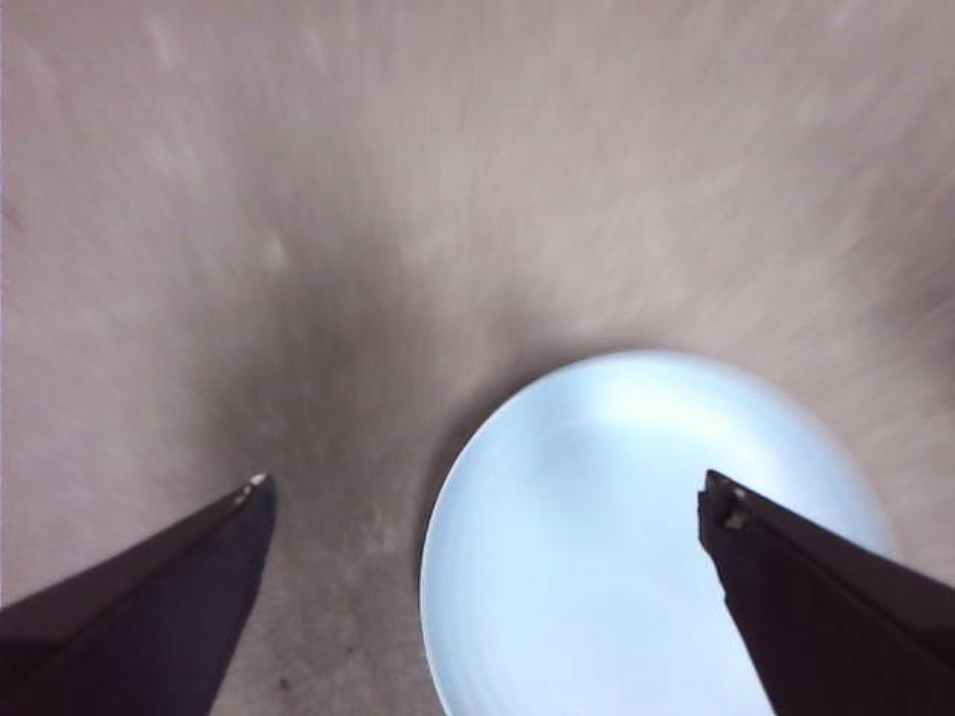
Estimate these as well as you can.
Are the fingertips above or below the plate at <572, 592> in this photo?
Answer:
above
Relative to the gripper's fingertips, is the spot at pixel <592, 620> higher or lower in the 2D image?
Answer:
lower
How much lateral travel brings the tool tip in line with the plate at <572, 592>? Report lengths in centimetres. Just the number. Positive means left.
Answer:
-3.7
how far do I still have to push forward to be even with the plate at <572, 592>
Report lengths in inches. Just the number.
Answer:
5.2
